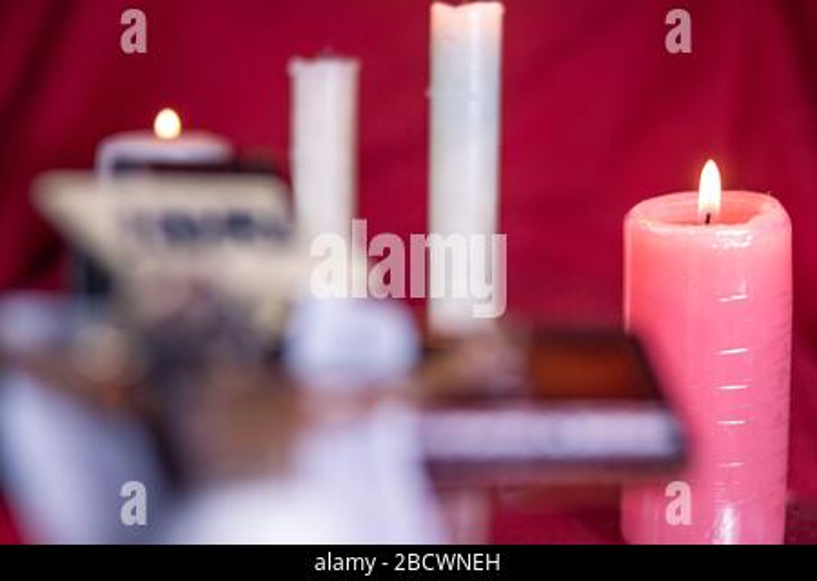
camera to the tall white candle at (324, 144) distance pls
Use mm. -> About 1018 millimetres
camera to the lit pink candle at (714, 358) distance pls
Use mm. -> About 1032 millimetres
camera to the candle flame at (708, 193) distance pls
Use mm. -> About 1050 millimetres
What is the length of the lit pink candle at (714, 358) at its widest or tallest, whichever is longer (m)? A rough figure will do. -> About 0.16 metres
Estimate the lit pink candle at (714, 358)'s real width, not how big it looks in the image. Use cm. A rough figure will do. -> About 6 centimetres
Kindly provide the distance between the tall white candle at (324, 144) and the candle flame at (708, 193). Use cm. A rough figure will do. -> About 17 centimetres
